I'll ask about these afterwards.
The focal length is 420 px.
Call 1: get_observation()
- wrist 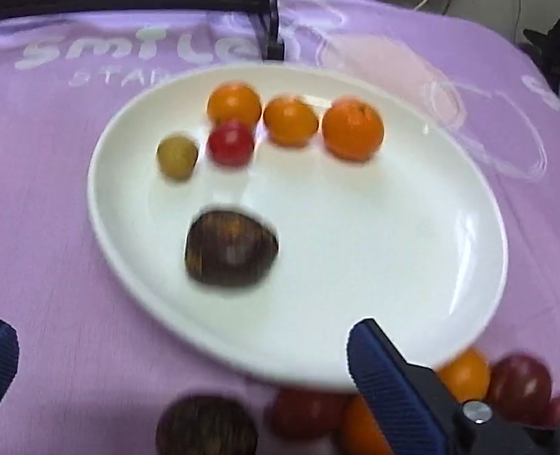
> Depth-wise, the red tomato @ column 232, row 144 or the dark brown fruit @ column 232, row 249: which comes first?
The dark brown fruit is nearer.
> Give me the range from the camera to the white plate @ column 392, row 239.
I'd say 25.7 centimetres.
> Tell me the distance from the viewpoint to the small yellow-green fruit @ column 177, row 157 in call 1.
Its depth is about 24.2 centimetres.
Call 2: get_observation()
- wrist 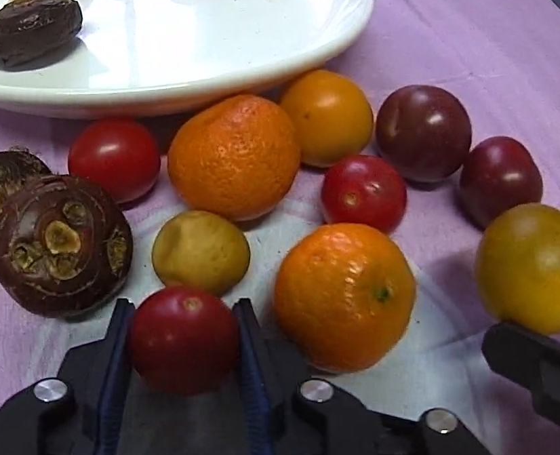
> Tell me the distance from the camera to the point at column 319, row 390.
Approximately 8.3 centimetres.
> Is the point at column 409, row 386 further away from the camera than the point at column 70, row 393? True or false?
true
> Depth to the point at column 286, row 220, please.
15.0 centimetres, roughly.
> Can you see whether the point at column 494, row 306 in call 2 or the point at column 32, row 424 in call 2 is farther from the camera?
My answer is the point at column 494, row 306 in call 2.
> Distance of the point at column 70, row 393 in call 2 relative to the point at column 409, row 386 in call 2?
It comes to 10.6 centimetres.
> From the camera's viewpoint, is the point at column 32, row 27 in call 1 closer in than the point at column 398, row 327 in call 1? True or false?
false
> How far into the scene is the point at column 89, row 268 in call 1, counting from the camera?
Depth: 20.4 centimetres.
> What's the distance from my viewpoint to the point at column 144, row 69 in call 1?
It's roughly 32.7 centimetres from the lens.
